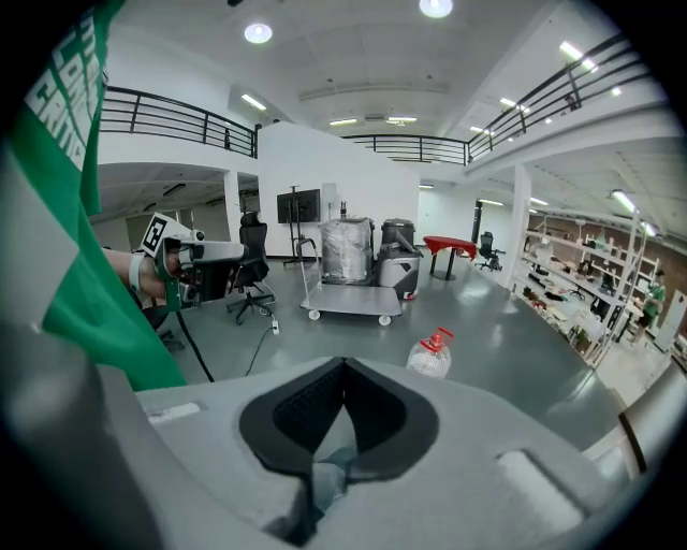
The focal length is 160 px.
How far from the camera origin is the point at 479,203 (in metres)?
5.87

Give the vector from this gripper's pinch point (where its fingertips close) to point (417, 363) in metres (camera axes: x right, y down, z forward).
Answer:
(0.420, 0.424, 0.712)

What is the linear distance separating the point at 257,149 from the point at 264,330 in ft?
15.20

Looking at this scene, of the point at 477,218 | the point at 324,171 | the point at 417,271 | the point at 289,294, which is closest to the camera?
the point at 417,271

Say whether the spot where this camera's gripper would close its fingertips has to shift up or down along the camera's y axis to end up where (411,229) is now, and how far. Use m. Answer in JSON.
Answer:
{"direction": "up", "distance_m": 0.911}

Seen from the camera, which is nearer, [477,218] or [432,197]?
[432,197]

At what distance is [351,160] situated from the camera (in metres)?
3.00

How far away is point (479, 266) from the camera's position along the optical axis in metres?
4.45

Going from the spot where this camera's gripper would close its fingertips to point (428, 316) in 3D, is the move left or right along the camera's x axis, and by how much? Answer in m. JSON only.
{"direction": "right", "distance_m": 1.024}

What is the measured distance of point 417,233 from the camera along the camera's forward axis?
227.30 inches

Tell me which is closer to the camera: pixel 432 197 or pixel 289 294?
pixel 289 294

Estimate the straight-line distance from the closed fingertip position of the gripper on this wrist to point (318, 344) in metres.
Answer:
1.46

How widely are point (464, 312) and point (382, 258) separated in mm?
1312

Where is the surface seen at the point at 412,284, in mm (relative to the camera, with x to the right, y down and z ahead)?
(910, 56, 2062)

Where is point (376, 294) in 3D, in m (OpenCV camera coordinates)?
(0.387, 0.182, 1.941)

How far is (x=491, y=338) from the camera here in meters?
1.33

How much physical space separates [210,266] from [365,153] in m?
3.81

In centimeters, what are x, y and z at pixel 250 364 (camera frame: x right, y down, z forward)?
(-78.6, 71.0, 115.7)

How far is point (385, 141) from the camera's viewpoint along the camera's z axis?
3917mm

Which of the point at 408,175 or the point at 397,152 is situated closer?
the point at 408,175

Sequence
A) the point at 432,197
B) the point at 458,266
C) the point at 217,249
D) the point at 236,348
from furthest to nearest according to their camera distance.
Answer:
the point at 432,197
the point at 458,266
the point at 236,348
the point at 217,249

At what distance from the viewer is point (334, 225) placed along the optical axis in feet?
6.76

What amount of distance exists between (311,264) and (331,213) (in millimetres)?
1208

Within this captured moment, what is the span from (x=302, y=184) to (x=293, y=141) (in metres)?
1.13

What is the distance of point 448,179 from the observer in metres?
3.88

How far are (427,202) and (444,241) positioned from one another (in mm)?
3683

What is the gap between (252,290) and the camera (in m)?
2.49
